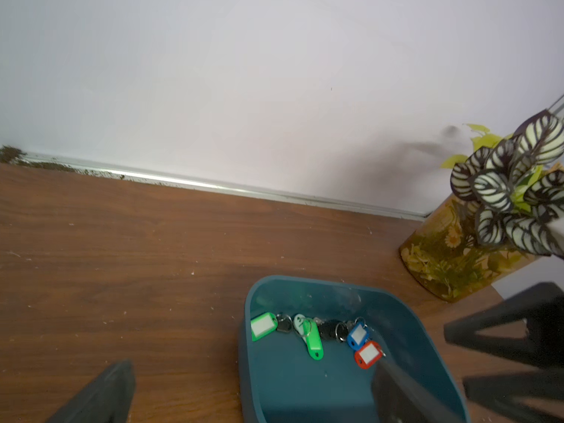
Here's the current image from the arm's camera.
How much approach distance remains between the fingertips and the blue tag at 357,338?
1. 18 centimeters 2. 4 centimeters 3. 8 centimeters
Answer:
1
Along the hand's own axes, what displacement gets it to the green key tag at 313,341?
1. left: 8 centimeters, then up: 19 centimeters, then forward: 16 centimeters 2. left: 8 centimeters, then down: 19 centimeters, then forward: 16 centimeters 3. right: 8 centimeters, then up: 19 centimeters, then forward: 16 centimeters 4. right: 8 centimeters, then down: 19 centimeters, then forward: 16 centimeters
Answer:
4
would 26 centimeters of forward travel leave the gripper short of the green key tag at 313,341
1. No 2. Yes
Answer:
1
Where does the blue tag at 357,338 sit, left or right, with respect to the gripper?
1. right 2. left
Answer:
1
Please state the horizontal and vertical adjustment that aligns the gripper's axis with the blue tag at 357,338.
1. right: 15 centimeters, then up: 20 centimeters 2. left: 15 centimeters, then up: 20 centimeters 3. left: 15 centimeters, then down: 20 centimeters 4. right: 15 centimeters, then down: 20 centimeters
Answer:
4
